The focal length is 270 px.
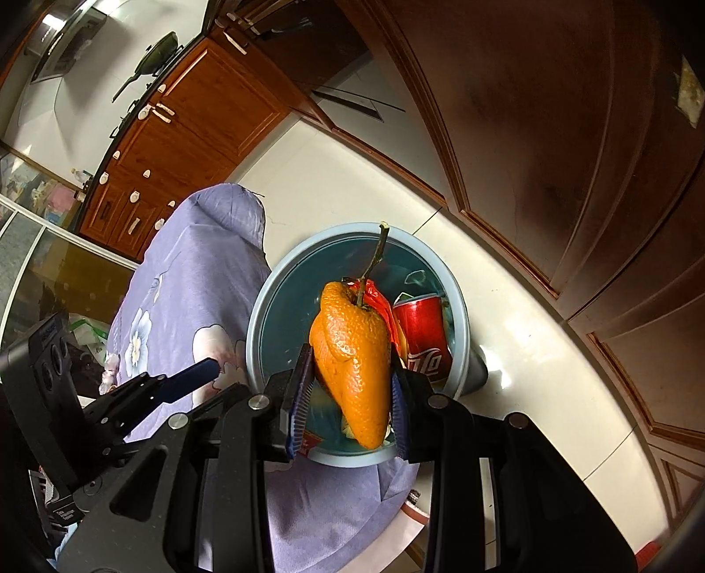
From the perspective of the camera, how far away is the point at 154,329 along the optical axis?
0.343m

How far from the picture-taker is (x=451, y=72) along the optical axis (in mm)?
198

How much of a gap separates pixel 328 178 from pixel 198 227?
70.6 centimetres

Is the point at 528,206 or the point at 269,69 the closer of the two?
the point at 528,206

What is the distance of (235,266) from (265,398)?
0.332 meters

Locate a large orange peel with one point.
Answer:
[353,344]

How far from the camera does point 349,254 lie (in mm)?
303

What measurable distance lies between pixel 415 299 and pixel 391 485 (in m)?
0.203

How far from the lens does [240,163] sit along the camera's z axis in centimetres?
129.2

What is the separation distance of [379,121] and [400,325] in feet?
1.467

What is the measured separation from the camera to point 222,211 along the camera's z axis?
486 mm

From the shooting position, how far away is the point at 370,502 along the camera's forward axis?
20.0 centimetres

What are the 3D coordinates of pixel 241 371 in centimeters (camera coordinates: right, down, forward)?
(-11.5, 9.4, 26.6)

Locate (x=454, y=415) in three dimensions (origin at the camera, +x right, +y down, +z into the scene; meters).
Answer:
(0.030, 0.038, 0.067)

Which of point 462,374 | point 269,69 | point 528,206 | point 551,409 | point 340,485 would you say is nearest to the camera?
point 462,374

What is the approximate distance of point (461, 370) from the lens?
177 millimetres

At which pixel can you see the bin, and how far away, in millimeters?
(282,273), 301 millimeters

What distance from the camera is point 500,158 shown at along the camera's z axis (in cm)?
26.3

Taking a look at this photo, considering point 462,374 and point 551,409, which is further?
point 551,409
